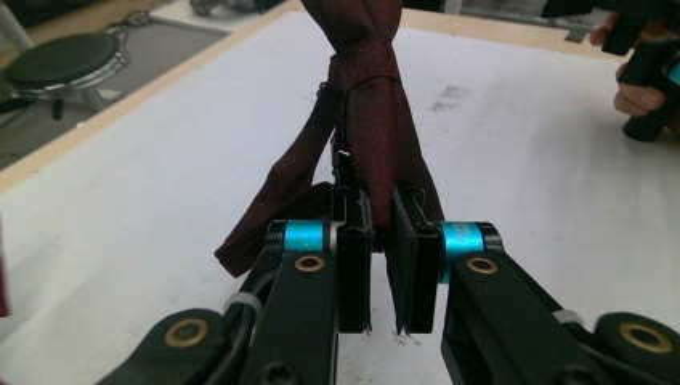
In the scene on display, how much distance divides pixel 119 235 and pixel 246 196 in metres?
0.094

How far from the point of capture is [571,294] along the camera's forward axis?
201 mm

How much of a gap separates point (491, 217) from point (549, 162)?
0.081 metres

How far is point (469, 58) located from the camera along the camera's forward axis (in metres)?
0.399

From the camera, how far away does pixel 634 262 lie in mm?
213

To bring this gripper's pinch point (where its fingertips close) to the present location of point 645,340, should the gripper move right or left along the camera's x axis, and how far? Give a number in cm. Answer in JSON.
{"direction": "right", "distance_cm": 3.6}

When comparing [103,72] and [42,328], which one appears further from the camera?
[103,72]

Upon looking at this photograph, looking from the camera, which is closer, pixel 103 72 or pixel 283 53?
pixel 283 53

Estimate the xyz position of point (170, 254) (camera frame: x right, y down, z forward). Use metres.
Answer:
(-0.117, 0.043, 0.239)

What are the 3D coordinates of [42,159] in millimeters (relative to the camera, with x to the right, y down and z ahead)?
(-304, -34, 353)

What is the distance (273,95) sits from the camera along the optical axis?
36.9 centimetres

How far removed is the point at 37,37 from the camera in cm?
203.8

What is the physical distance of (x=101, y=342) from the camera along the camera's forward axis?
0.655ft

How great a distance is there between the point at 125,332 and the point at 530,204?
27.6cm

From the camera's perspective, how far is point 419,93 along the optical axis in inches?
13.92

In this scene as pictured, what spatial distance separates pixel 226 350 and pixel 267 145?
0.890 ft

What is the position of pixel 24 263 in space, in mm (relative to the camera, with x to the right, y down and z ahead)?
(-221, 50, 242)

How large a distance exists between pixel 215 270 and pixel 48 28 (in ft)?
8.817

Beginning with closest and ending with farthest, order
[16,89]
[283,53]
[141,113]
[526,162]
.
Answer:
[526,162]
[141,113]
[283,53]
[16,89]

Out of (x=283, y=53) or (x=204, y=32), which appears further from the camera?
(x=204, y=32)

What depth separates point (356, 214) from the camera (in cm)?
8.9

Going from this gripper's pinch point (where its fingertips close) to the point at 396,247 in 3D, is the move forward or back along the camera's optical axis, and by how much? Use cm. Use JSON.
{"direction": "back", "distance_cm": 2.3}

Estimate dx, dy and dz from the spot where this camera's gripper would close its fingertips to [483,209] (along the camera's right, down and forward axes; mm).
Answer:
(93, 5, 135)

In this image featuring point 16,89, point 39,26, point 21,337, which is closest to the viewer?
point 21,337

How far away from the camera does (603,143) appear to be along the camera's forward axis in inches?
11.34

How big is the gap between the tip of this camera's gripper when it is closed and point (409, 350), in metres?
0.110

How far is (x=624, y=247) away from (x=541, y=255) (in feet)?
0.178
